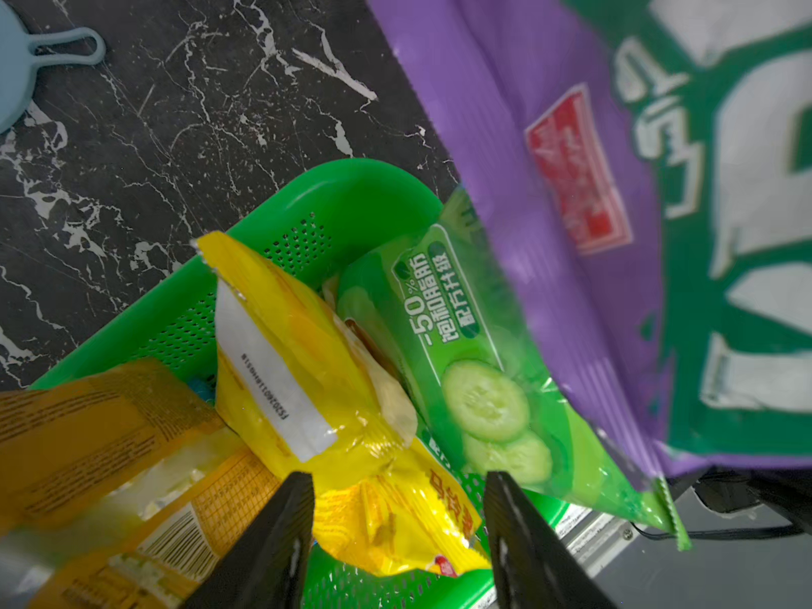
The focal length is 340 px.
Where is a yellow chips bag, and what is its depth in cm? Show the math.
Location: (323, 415)
Edges: (219, 281), (444, 574)
Size in the image = √((444 - 219)² + (574 - 281)²) = 369 px
Actual size ≈ 13.3 cm
Depth = focal length × actual size / size in the image = 340 × 13.3 / 369 = 12.3 cm
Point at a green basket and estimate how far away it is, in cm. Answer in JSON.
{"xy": [350, 204], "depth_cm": 22.2}
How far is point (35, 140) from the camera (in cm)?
27.6
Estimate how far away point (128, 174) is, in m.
0.284
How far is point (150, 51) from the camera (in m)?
0.283
